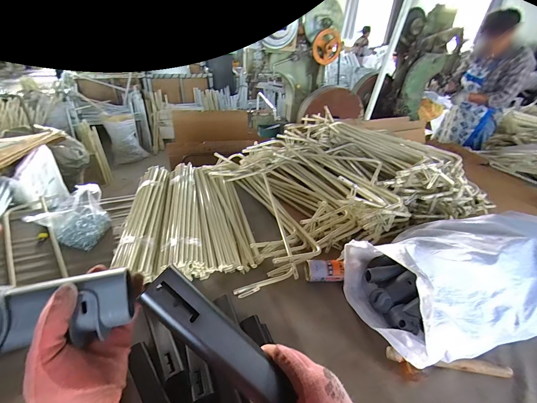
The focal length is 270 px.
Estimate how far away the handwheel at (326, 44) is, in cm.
149.9
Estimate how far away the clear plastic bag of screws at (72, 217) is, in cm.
104.4
